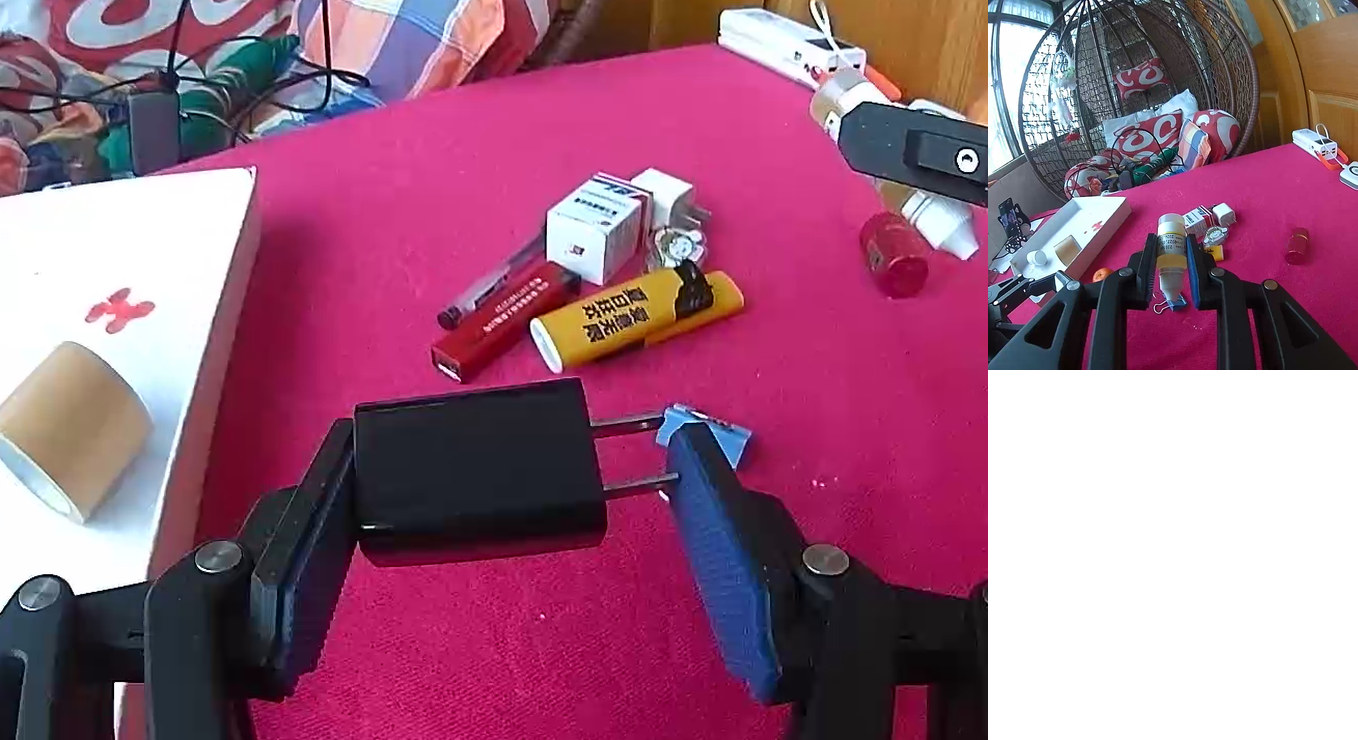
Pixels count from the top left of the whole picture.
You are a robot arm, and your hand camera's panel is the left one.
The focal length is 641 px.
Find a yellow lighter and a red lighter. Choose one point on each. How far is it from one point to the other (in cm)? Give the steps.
Yellow lighter: at (636, 322), depth ≈ 24.8 cm
Red lighter: at (501, 322), depth ≈ 26.2 cm
Offset across the image ≈ 5.3 cm
Depth offset = 26.2 - 24.8 = 1.4 cm
Distance = √(offset across the image² + depth offset²) = √(5.3² + 1.4²) = 5.5 cm
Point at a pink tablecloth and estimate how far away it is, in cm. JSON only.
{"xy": [890, 435], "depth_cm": 22.2}
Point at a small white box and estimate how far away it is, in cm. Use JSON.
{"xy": [597, 231], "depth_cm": 28.3}
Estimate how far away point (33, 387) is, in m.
0.171
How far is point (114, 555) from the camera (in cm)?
17.4
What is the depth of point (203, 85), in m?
0.546
